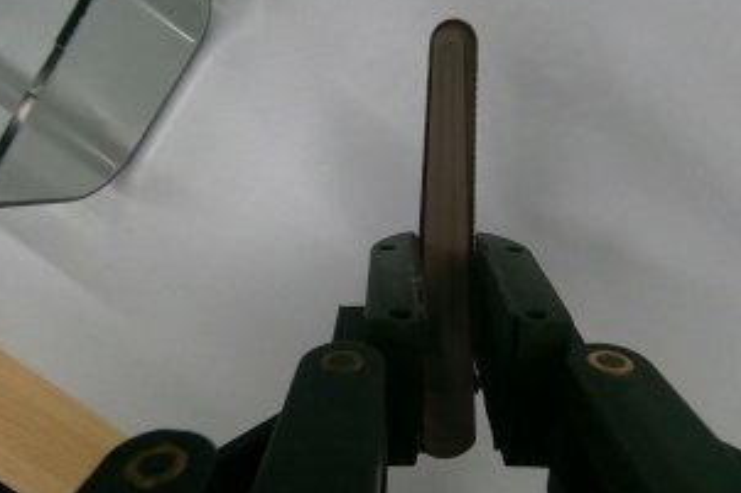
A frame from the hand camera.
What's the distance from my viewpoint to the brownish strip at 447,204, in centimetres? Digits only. 8.9
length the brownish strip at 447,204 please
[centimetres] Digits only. 6.9
